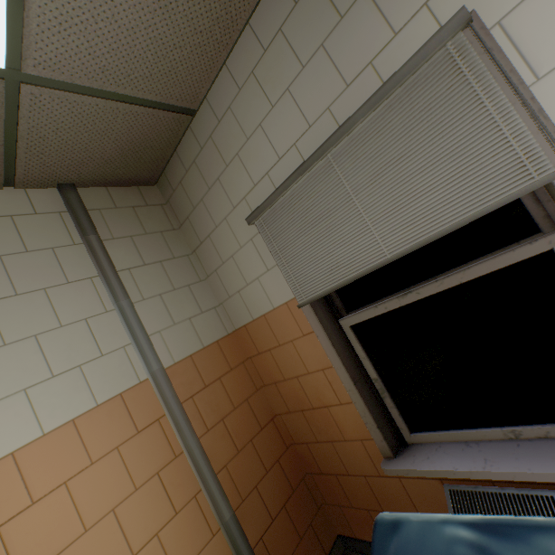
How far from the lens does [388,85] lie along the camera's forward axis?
46.4 inches

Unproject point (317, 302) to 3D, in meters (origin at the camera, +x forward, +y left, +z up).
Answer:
(1.86, -0.26, -0.16)

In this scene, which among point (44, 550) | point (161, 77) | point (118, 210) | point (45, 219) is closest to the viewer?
point (44, 550)

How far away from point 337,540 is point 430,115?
283cm

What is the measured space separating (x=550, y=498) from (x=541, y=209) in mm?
1198

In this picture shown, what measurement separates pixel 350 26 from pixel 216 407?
2.30 metres

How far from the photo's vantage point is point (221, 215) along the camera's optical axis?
2128 mm

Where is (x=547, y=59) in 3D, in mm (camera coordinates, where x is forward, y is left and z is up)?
(980, -898, 727)

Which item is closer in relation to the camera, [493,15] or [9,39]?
[493,15]

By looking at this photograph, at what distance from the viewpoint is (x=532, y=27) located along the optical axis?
98 cm

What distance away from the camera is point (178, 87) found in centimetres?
173

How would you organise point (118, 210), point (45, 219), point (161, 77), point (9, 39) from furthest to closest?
1. point (118, 210)
2. point (45, 219)
3. point (161, 77)
4. point (9, 39)

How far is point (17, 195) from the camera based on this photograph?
1790mm

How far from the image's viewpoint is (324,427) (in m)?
2.04

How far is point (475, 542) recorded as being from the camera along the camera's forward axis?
2.72 feet

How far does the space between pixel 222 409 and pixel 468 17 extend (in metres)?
2.35

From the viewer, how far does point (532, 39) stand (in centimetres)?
99

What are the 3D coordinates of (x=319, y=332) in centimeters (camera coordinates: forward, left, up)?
(182, -26, -34)

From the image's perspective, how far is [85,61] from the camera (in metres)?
1.34

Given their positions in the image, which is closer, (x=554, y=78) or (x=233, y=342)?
(x=554, y=78)

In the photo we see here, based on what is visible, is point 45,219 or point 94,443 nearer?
point 94,443

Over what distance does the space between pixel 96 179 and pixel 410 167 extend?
6.81ft

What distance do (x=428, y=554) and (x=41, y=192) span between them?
2648 millimetres
